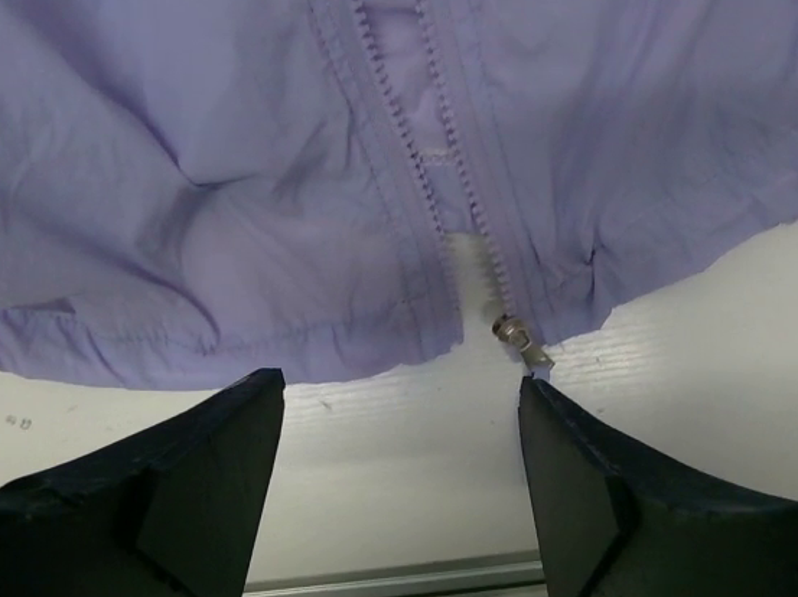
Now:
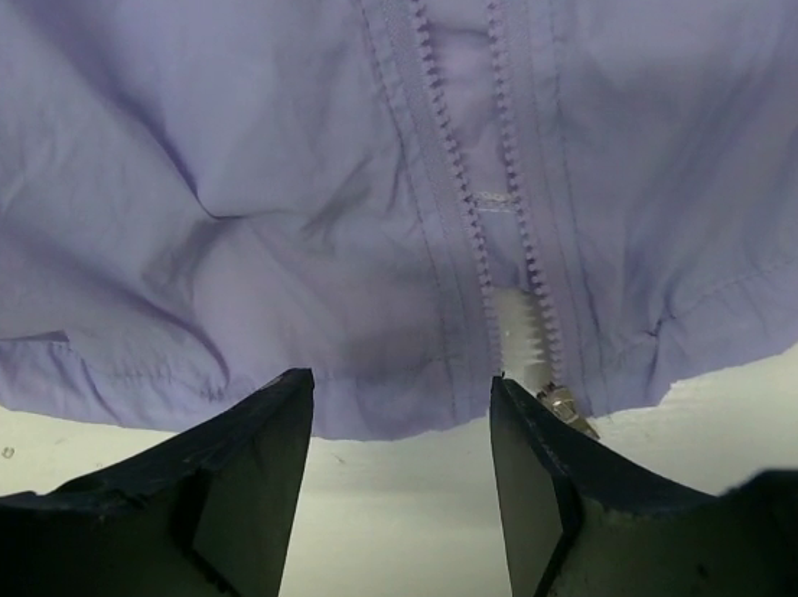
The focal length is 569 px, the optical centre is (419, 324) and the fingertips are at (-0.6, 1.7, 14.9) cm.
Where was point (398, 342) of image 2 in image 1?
[366, 289]
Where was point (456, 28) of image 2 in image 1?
[389, 7]
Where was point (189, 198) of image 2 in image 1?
[172, 169]
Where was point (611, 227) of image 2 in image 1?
[538, 168]
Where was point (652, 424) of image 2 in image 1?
[601, 348]
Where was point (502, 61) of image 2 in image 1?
[430, 33]
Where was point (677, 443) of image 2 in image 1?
[626, 366]
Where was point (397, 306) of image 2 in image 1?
[362, 257]
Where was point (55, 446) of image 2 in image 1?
[68, 414]
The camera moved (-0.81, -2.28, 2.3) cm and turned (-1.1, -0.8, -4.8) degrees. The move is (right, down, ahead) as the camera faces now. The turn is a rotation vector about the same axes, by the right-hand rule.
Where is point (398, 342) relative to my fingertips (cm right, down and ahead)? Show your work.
Match in image 1: (366, 289)
Lens distortion: small
Corrected for the turn = (366, 289) rotated by (1.1, 0.8, 4.8) degrees = (377, 274)
Shift in y = 274 - 342 = -68 px
Pixels from centre = 274 - 324 = -50 px
Depth = (focal length × move down - pixels from centre × move ahead) / shift = (569 × (-2.28) - (-50) × 2.3) / (-68) = (-1297.32 - (-115)) / (-68) = -1182.32 / (-68) = 17.4 cm
Right of the camera = (x - centre x) × depth / focal length = (398 - 419) × 17.4 / 569 = -0.6 cm
Down from the camera = (y - centre y) × depth / focal length = (342 - 324) × 17.4 / 569 = 0.6 cm
From the fingertips = (right, down, depth) - fingertips = (-0.6, 0.6, 17.4) - (-0.6, 1.7, 14.9) = (0.0, -1.1, 2.5) cm
Between the fingers? no
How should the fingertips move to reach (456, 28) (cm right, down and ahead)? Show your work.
Match in image 1: (389, 7)
Lens distortion: small
Corrected for the turn = (389, 7) rotated by (1.1, 0.8, 4.8) degrees = (424, -8)
Shift in y = -8 - 28 = -36 px
Pixels from centre = -8 - 324 = -332 px
Depth = (focal length × move down - pixels from centre × move ahead) / shift = (569 × (-2.28) - (-332) × 2.3) / (-36) = (-1297.32 - (-763.6)) / (-36) = -533.72 / (-36) = 14.8 cm
Right of the camera = (x - centre x) × depth / focal length = (456 - 419) × 14.8 / 569 = 1.0 cm
Down from the camera = (y - centre y) × depth / focal length = (28 - 324) × 14.8 / 569 = -7.7 cm
From the fingertips = (right, down, depth) - fingertips = (1.0, -7.7, 14.8) - (-0.6, 1.7, 14.9) = (1.6, -9.4, -0.1) cm
Between the fingers? no
